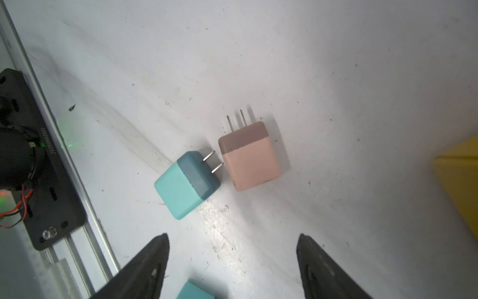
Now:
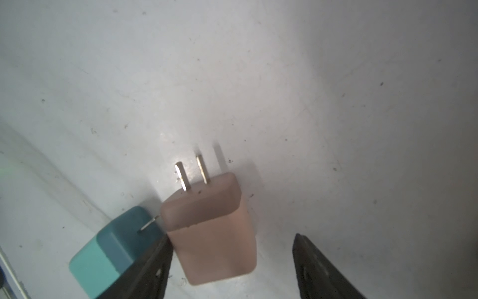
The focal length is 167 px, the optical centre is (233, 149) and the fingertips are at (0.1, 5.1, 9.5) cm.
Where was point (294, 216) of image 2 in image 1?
[305, 153]
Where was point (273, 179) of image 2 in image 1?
[290, 129]
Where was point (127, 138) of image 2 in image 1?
[191, 106]
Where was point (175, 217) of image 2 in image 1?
[228, 144]
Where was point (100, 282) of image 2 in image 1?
[177, 194]
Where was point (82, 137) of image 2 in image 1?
[159, 108]
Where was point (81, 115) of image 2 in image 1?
[159, 93]
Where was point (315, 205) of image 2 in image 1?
[318, 144]
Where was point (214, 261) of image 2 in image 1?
[254, 171]
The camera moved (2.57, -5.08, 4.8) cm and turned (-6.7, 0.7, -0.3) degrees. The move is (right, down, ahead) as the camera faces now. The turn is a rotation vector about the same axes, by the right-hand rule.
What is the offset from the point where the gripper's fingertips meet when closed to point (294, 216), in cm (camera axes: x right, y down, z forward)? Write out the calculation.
Match in image 1: (305, 153)
Lens distortion: small
Corrected for the turn = (305, 153) rotated by (6.7, -0.7, 0.3) degrees = (303, 134)
Shift in y = 134 - 216 = -82 px
Pixels from centre = 134 - 149 = -15 px
Depth = (focal length · move down - pixels from centre · move ahead) / shift = (167 · (-5.08) - (-15) · 4.8) / (-82) = (-848.36 - (-72)) / (-82) = -776.36 / (-82) = 9.5 cm
Right of the camera ≈ 3.5 cm
Down from the camera ≈ 3.5 cm
From the fingertips = (right, down, depth) - fingertips = (3.5, 3.5, 9.5) - (0.1, 5.1, 9.5) = (3.4, -1.6, 0.0) cm
Is that point where the fingertips would close? maybe
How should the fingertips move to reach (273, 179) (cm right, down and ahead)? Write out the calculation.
Match in image 1: (290, 129)
Lens distortion: small
Corrected for the turn = (290, 129) rotated by (6.7, -0.7, 0.3) degrees = (289, 109)
Shift in y = 109 - 179 = -70 px
Pixels from centre = 109 - 149 = -40 px
Depth = (focal length · move down - pixels from centre · move ahead) / shift = (167 · (-5.08) - (-40) · 4.8) / (-70) = (-848.36 - (-192)) / (-70) = -656.36 / (-70) = 9.4 cm
Right of the camera = (x - centre x) · depth / focal length = (273 - 233) · 9.4 / 167 = 2.3 cm
Down from the camera = (y - centre y) · depth / focal length = (179 - 149) · 9.4 / 167 = 1.7 cm
From the fingertips = (right, down, depth) - fingertips = (2.3, 1.7, 9.4) - (0.1, 5.1, 9.5) = (2.2, -3.4, -0.1) cm
Is that point where the fingertips would close? no
